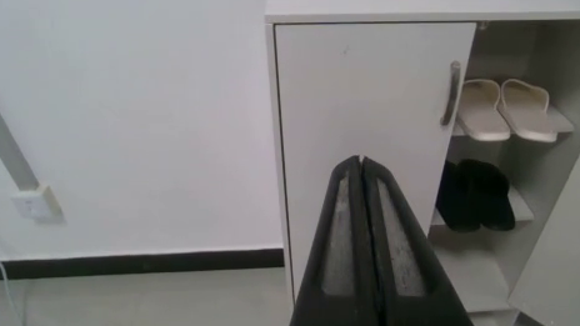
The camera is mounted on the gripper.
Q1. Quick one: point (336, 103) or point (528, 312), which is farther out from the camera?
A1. point (528, 312)

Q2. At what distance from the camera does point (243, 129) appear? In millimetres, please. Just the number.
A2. 822

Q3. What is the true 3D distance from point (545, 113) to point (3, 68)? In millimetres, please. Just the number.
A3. 897

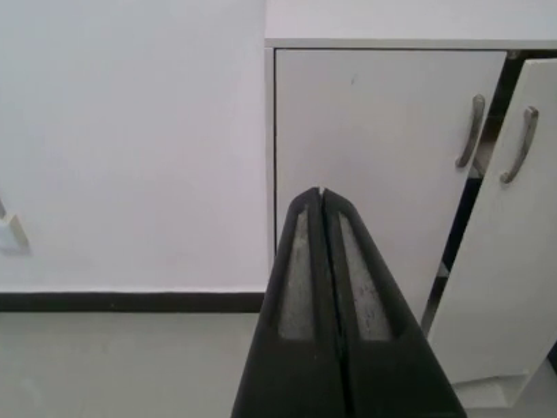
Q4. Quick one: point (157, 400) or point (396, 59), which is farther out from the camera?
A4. point (157, 400)

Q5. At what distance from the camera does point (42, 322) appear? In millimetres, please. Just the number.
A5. 1022

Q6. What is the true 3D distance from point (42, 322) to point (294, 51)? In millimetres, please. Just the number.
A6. 915

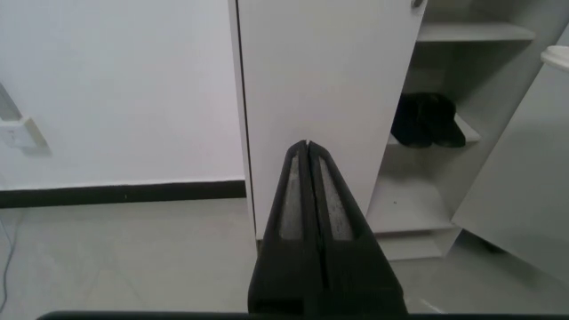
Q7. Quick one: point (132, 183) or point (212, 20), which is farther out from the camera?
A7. point (132, 183)

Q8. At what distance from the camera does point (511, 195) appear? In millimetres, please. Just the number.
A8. 532

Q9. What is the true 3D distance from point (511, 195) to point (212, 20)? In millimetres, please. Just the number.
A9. 653

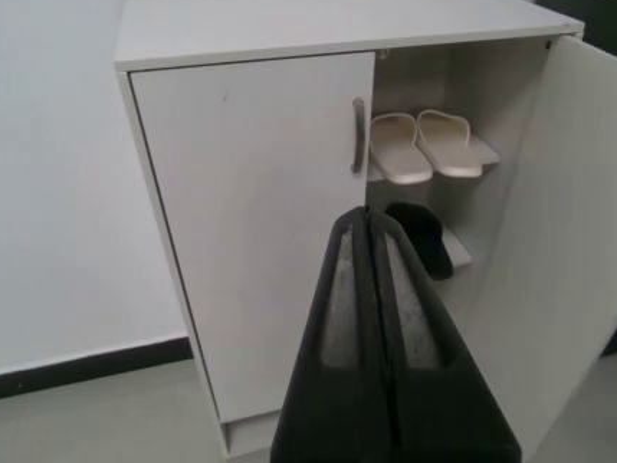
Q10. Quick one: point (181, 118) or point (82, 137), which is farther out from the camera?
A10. point (82, 137)

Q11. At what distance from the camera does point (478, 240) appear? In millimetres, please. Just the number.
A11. 754

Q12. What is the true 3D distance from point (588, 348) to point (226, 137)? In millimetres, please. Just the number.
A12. 500

